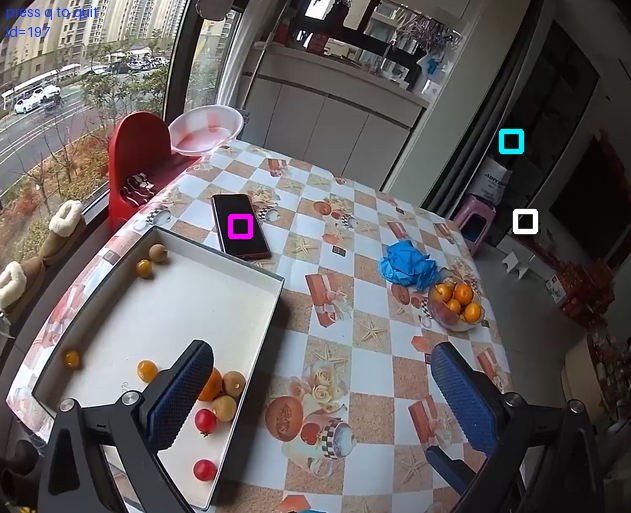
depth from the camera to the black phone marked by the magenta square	425 millimetres.
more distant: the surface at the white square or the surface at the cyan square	The surface at the white square.
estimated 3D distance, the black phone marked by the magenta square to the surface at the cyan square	2151 millimetres.
